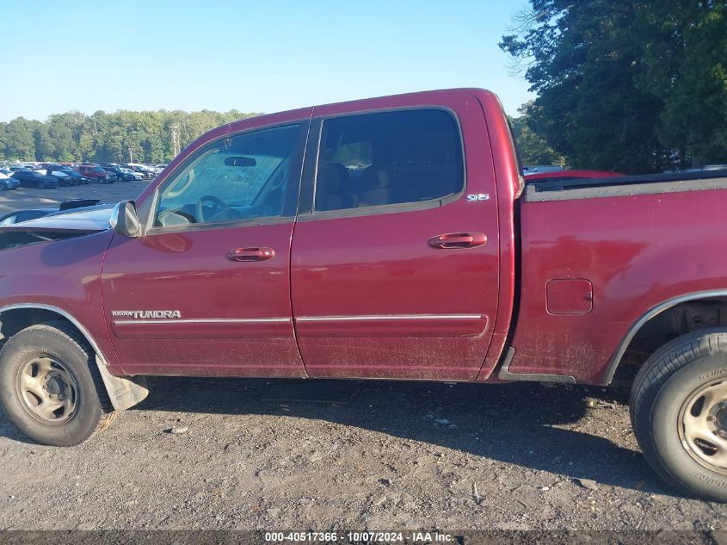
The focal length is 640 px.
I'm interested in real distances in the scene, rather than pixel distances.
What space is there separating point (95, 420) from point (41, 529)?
98 centimetres

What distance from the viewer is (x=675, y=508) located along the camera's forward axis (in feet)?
10.1

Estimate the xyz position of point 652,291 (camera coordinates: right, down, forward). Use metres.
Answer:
(1.37, 0.09, 3.02)

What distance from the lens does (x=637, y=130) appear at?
25.5 m

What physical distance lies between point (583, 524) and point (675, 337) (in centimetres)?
113

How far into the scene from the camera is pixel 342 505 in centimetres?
327

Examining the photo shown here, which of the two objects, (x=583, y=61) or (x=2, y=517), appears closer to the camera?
(x=2, y=517)

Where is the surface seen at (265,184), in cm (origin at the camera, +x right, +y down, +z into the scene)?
(-59, -53, 384)

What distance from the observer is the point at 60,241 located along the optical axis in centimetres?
410

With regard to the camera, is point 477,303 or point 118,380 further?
point 118,380

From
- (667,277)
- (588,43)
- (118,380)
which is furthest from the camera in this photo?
(588,43)

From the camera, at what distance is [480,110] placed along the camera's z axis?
3432 millimetres

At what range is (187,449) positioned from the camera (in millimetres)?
4059

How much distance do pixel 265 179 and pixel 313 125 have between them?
17.5 inches

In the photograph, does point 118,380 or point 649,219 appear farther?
point 118,380

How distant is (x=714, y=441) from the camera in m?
3.12

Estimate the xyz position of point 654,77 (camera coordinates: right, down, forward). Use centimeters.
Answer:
(897, -602, 1970)

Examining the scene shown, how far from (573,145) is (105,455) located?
96.1 feet

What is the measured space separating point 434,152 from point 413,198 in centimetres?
28

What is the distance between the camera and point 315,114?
3.76 metres

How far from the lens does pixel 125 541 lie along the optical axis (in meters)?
3.07

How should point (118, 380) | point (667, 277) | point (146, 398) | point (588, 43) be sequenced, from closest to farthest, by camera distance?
point (667, 277) → point (118, 380) → point (146, 398) → point (588, 43)

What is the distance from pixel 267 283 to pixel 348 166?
81 cm
